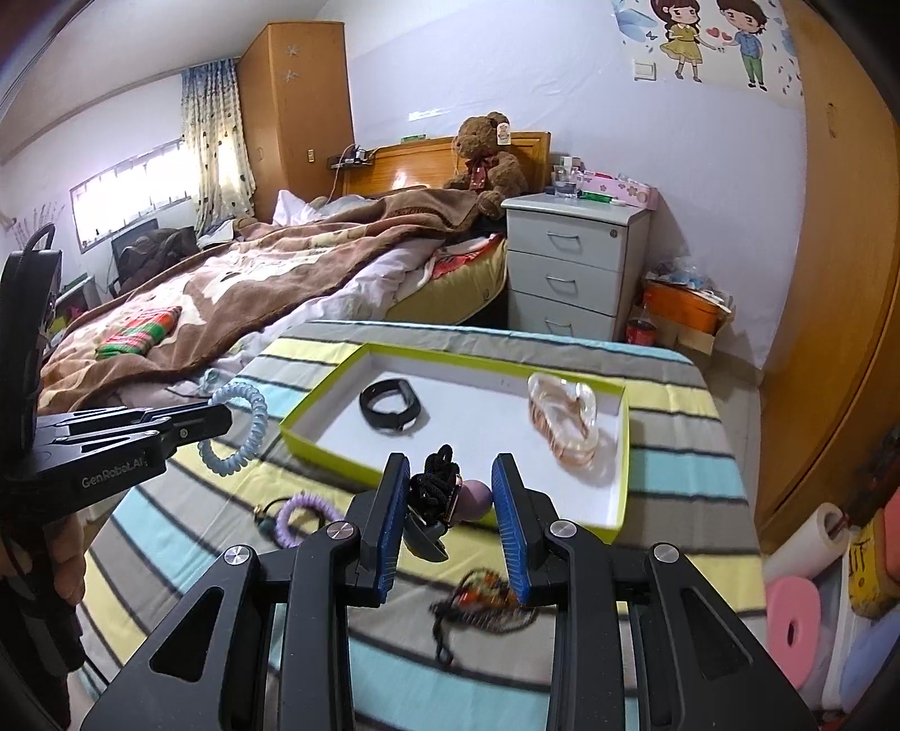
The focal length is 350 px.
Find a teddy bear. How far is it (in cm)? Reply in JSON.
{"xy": [495, 174], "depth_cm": 104.8}
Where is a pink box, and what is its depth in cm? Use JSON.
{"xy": [635, 194], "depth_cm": 93.7}
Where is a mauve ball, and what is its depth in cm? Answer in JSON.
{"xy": [473, 504], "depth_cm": 11.6}
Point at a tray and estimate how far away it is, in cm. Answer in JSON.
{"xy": [473, 399], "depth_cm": 33.9}
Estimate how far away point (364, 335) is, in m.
0.47
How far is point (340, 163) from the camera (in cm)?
182.6
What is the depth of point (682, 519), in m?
0.20
